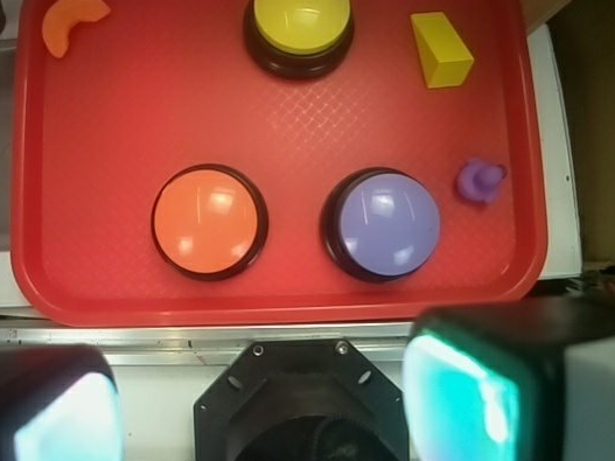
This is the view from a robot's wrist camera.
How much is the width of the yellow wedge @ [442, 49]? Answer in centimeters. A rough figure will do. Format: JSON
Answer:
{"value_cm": 3}
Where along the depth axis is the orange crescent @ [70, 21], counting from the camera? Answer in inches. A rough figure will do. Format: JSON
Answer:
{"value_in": 12}
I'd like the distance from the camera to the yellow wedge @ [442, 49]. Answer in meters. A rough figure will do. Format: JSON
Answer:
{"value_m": 0.29}
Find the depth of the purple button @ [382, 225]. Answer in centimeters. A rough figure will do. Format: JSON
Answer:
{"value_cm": 27}
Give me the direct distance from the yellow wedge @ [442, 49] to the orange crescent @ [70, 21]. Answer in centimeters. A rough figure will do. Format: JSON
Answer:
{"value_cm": 30}
